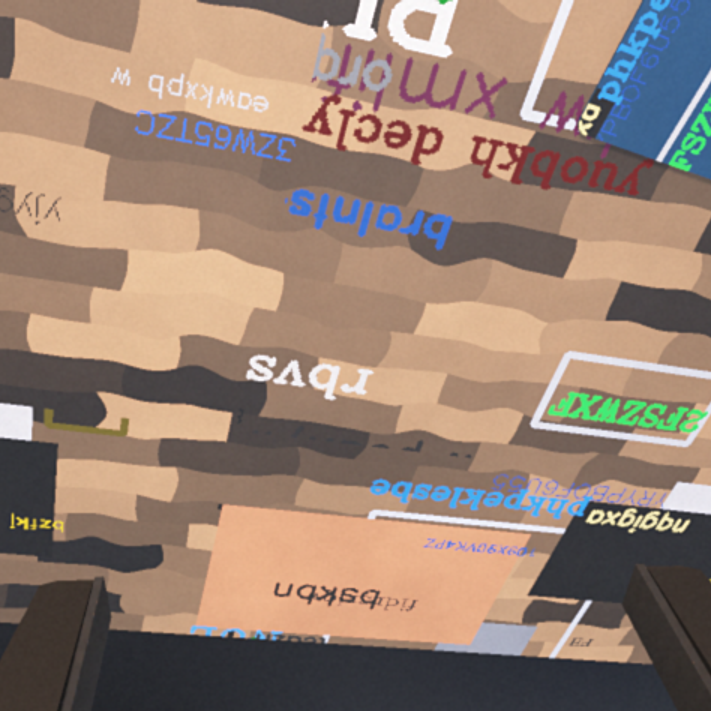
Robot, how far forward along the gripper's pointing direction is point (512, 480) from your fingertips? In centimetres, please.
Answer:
Around 12.1 centimetres.
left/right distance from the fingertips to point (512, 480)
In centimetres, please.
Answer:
Right 7.0 centimetres.
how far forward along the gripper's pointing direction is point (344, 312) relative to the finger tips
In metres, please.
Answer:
Around 0.114 metres.
